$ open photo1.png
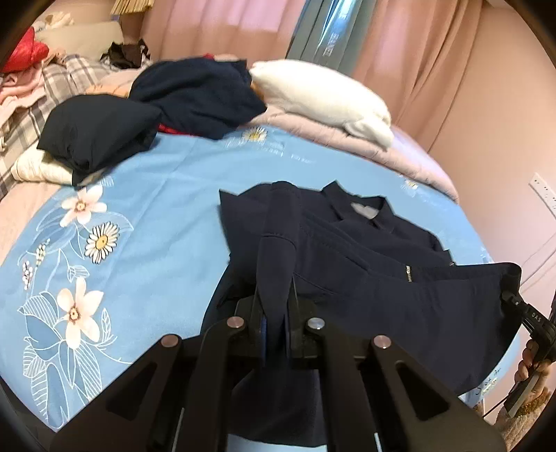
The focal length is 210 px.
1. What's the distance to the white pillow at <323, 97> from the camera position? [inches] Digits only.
23.3
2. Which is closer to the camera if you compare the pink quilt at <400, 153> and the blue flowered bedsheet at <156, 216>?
blue flowered bedsheet
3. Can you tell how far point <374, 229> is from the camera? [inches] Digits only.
14.1
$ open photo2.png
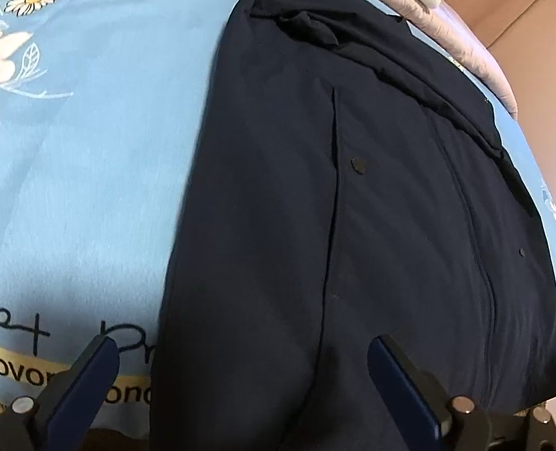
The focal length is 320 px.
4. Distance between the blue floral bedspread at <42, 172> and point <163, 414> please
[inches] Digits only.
4.8
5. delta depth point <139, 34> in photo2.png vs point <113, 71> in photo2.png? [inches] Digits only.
1.1
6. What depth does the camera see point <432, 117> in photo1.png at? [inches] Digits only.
46.0
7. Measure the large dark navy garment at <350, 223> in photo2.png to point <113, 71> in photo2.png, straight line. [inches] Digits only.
6.8
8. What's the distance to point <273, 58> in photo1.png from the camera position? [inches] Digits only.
39.8
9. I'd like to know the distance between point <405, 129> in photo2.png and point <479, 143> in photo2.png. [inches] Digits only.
8.7
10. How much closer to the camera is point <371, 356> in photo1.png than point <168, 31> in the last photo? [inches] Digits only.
5.7
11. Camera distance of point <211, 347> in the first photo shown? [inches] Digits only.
2.5
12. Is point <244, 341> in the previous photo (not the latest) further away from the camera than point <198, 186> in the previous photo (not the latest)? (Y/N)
N
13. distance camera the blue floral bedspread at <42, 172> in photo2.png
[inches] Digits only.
4.6
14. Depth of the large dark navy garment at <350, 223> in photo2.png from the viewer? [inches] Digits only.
6.9
